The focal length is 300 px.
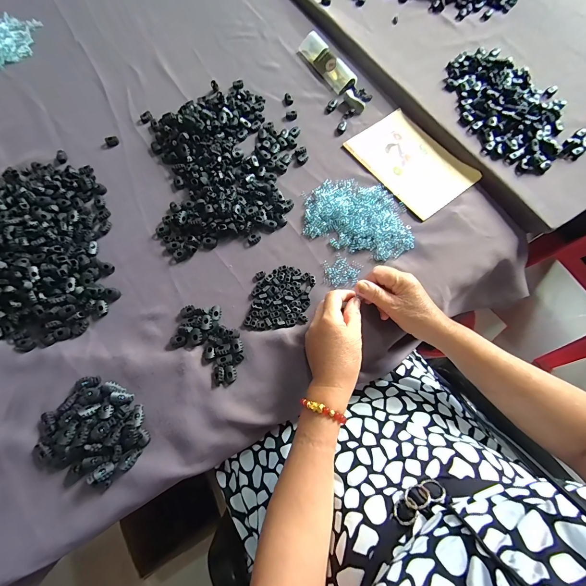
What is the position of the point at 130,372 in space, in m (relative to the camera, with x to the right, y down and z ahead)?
(-0.224, 0.110, 0.410)

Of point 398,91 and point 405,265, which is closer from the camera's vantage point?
point 405,265

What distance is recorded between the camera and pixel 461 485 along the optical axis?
0.974ft

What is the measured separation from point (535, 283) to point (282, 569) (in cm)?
121.8

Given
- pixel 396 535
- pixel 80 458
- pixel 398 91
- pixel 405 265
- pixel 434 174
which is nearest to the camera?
pixel 396 535

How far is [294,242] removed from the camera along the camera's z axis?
1.611 ft

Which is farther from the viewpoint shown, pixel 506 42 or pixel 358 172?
pixel 506 42

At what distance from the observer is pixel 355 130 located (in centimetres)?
58.1

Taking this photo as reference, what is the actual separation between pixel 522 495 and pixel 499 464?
97mm

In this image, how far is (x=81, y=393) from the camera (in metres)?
0.394

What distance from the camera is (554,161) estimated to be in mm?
529

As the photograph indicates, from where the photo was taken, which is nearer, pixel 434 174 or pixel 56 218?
pixel 56 218

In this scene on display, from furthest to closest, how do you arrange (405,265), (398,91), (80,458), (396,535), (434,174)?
(398,91), (434,174), (405,265), (80,458), (396,535)

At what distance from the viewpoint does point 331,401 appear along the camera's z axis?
0.337 m

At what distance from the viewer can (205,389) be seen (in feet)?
1.321

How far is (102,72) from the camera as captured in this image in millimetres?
619

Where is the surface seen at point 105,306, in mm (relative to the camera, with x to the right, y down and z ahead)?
(-281, 21, 446)

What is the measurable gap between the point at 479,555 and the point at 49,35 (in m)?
1.111

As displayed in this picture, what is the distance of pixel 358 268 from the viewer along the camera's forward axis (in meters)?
0.471

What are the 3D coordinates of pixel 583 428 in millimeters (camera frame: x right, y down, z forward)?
(315, 147, 323)

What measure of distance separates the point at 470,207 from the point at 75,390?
668 mm

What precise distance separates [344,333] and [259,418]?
0.162 meters

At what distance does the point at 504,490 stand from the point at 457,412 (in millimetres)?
156
